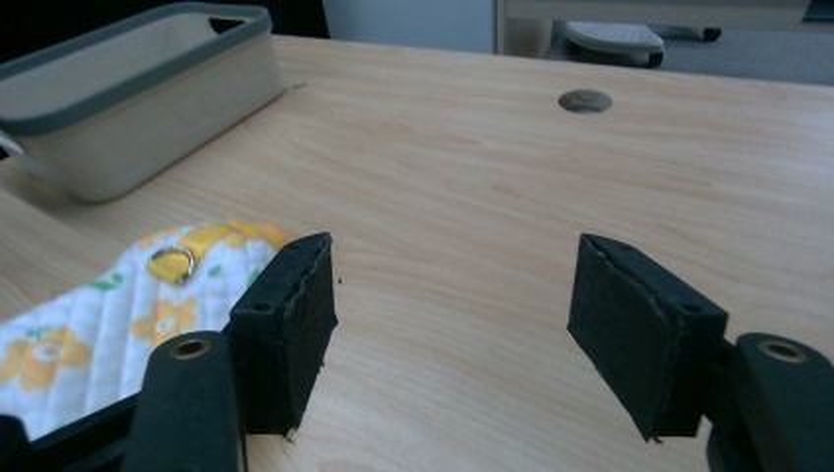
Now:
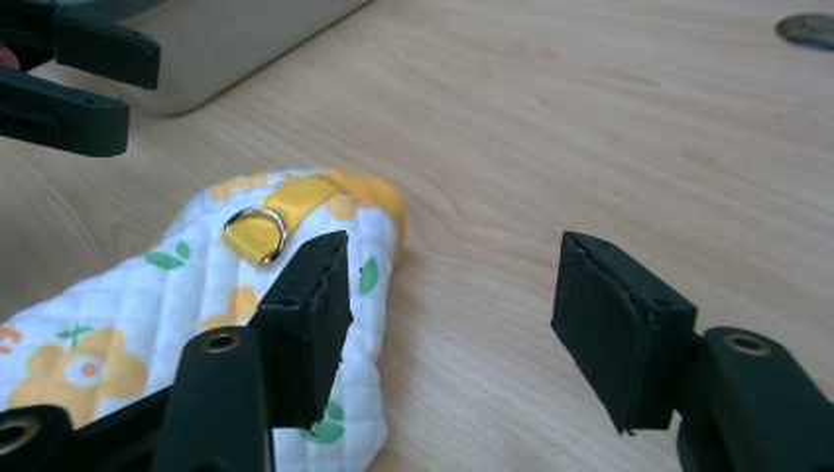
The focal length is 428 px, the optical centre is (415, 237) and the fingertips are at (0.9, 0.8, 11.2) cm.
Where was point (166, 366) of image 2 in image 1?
[105, 348]
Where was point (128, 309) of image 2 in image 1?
[77, 316]
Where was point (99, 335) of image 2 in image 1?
[56, 332]
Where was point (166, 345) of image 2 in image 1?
[105, 336]
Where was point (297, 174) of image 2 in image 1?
[204, 224]
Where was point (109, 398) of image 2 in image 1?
[65, 367]
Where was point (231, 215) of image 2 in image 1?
[154, 253]
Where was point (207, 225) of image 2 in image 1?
[135, 262]
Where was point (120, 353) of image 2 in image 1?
[72, 342]
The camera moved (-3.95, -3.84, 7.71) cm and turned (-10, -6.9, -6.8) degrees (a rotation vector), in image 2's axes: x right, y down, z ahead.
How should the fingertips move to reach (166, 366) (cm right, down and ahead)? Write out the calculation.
Match in image 1: (105, 348)
Lens distortion: small
Corrected for the turn = (105, 348) rotated by (10, 6.9, 6.8) degrees = (177, 235)
Parallax in y = 235 - 366 = -131 px
Pixels from centre = 235 - 237 = -2 px
Depth = (focal length × move down - pixels from centre × move ahead) / parallax = (428 × (-3.84) - (-2) × 7.71) / (-131) = (-1643.52 - (-15.42)) / (-131) = -1628.1 / (-131) = 12.4 cm
Right of the camera = (x - centre x) × depth / focal length = (166 - 415) × 12.4 / 428 = -7.2 cm
Down from the camera = (y - centre y) × depth / focal length = (366 - 237) × 12.4 / 428 = 3.7 cm
Offset = (right, down, depth) - fingertips = (-7.2, 3.7, 12.4) - (0.9, 0.8, 11.2) = (-8.1, 2.9, 1.2) cm
Would closing now pinch that exact spot? no
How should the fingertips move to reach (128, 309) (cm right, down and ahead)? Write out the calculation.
Match in image 1: (77, 316)
Lens distortion: small
Corrected for the turn = (77, 316) rotated by (10, 6.9, 6.8) degrees = (154, 203)
Parallax in y = 203 - 309 = -106 px
Pixels from centre = 203 - 237 = -34 px
Depth = (focal length × move down - pixels from centre × move ahead) / parallax = (428 × (-3.84) - (-34) × 7.71) / (-106) = (-1643.52 - (-262.14)) / (-106) = -1381.38 / (-106) = 13.0 cm
Right of the camera = (x - centre x) × depth / focal length = (128 - 415) × 13.0 / 428 = -8.7 cm
Down from the camera = (y - centre y) × depth / focal length = (309 - 237) × 13.0 / 428 = 2.2 cm
Offset = (right, down, depth) - fingertips = (-8.7, 2.2, 13.0) - (0.9, 0.8, 11.2) = (-9.6, 1.4, 1.8) cm
Would closing now pinch that exact spot? no
